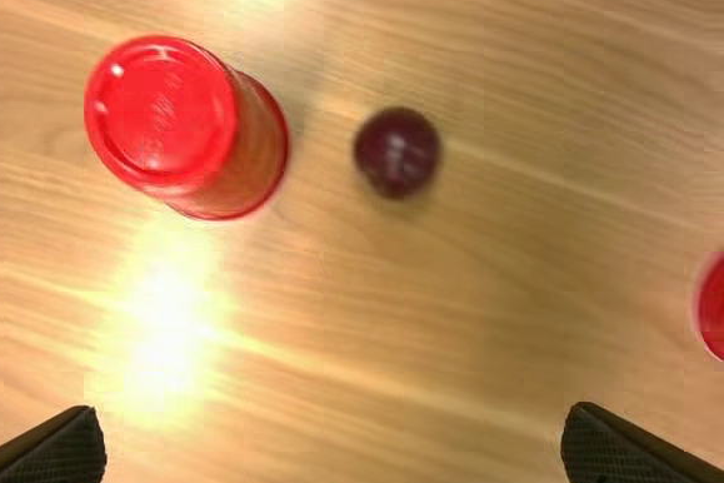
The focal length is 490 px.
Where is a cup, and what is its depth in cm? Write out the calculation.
Position in the image: (180, 124)
Opposite edges: (146, 193), (225, 64)
Span in the image = √((225 - 146)² + (193 - 64)²) = 151 px
Physical span ≈ 6.2 cm
Distance from the camera = focal length · physical span / span in the image = 490 · 6.2 / 151 = 20.1 cm
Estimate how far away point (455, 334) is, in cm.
33.1
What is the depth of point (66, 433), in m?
0.074
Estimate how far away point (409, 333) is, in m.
0.329
